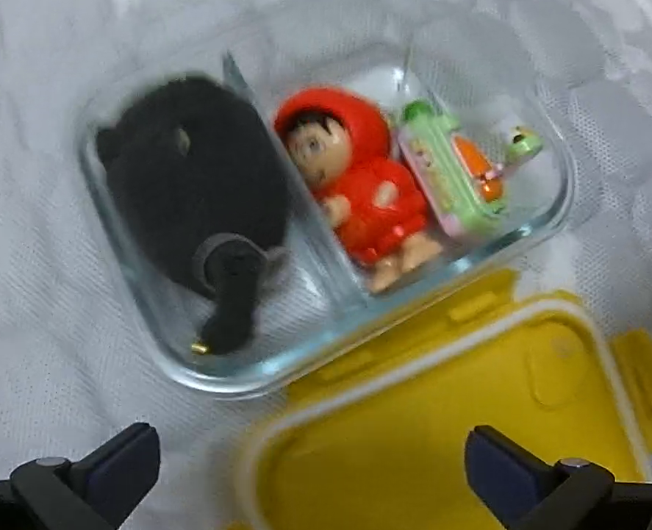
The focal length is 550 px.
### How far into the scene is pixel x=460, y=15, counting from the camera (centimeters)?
29.9cm

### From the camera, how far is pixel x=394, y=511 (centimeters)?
21.6cm

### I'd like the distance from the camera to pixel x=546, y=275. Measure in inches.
10.1in

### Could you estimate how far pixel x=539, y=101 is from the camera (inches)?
11.3in

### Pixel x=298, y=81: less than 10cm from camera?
Nope

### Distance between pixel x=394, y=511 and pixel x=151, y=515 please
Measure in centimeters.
10.3cm

